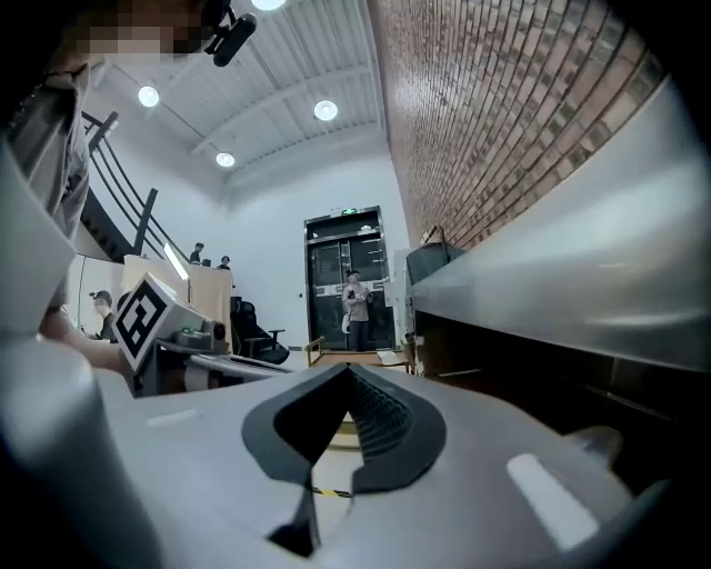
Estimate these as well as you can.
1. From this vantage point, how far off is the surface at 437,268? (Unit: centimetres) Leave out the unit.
104.0
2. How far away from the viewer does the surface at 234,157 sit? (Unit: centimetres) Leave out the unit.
407.1
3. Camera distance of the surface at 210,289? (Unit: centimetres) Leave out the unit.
245.5
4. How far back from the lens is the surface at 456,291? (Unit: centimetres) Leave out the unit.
21.1
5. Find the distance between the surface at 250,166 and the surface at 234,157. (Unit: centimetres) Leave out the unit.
69.4
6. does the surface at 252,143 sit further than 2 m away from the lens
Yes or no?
yes
